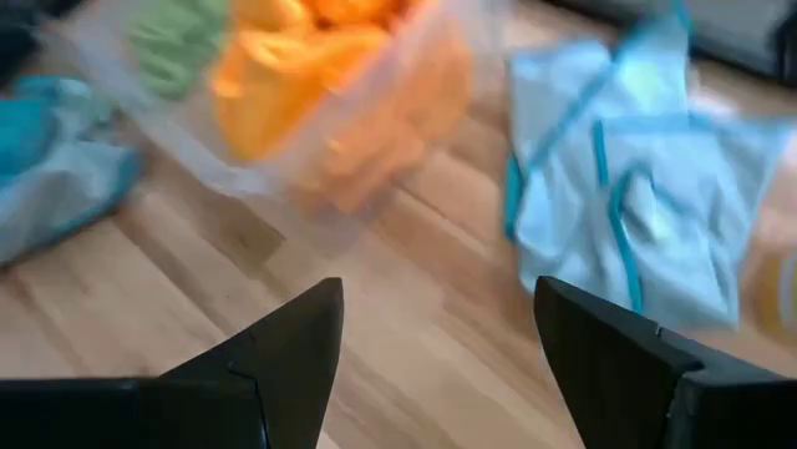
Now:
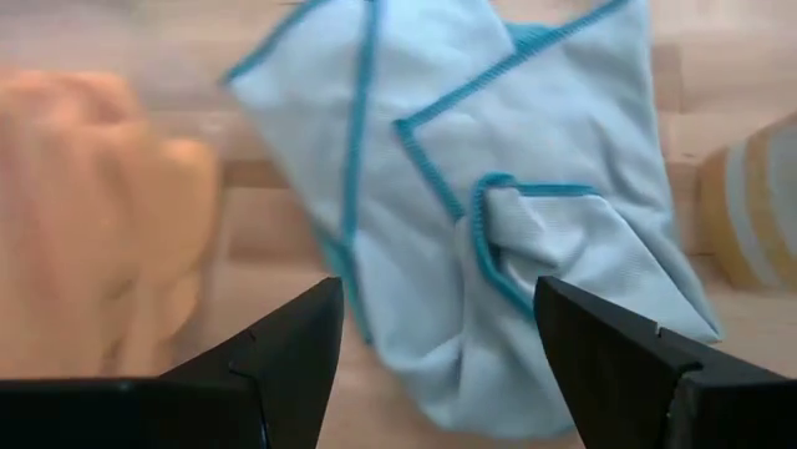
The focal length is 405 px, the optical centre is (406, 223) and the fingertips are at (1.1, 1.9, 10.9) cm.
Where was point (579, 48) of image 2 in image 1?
[732, 145]
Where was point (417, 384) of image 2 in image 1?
[527, 258]
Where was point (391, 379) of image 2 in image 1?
[512, 249]
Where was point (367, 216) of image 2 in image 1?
[548, 162]
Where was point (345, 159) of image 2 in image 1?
[555, 124]
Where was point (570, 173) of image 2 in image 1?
[686, 201]
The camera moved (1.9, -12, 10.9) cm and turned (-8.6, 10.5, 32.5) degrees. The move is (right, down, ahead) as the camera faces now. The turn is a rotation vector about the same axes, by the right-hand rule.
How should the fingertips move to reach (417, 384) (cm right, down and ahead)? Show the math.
Same point in image 1: (527, 258)
Lens distortion: small
With the camera's turn undone = (527, 258) rotated by (8.6, -10.5, -32.5) degrees = (437, 152)
Parallax in y = 152 - 384 = -232 px
Pixels from centre = 152 - 223 = -71 px
Depth = (focal length × move down - pixels from centre × move ahead) / parallax = (405 × (-12) - (-71) × 10.9) / (-232) = (-4860 - (-773.9)) / (-232) = -4086.1 / (-232) = 17.6 cm
Right of the camera = (x - centre x) × depth / focal length = (417 - 406) × 17.6 / 405 = 0.5 cm
Down from the camera = (y - centre y) × depth / focal length = (384 - 223) × 17.6 / 405 = 7.0 cm
Offset = (right, down, depth) - fingertips = (0.5, 7.0, 17.6) - (1.1, 1.9, 10.9) = (-0.6, 5.1, 6.7) cm
If I closed now, would that point be between the fingertips? no
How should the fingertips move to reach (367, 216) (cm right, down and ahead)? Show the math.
Same point in image 1: (548, 162)
Lens distortion: small
With the camera's turn undone = (548, 162) rotated by (8.6, -10.5, -32.5) degrees = (406, 56)
Parallax in y = 56 - 216 = -160 px
Pixels from centre = 56 - 223 = -167 px
Depth = (focal length × move down - pixels from centre × move ahead) / parallax = (405 × (-12) - (-167) × 10.9) / (-160) = (-4860 - (-1820.3)) / (-160) = -3039.7 / (-160) = 19.0 cm
Right of the camera = (x - centre x) × depth / focal length = (367 - 406) × 19.0 / 405 = -1.8 cm
Down from the camera = (y - centre y) × depth / focal length = (216 - 223) × 19.0 / 405 = -0.3 cm
Offset = (right, down, depth) - fingertips = (-1.8, -0.3, 19.0) - (1.1, 1.9, 10.9) = (-2.9, -2.2, 8.1) cm
If I closed now, would that point be between the fingertips? no
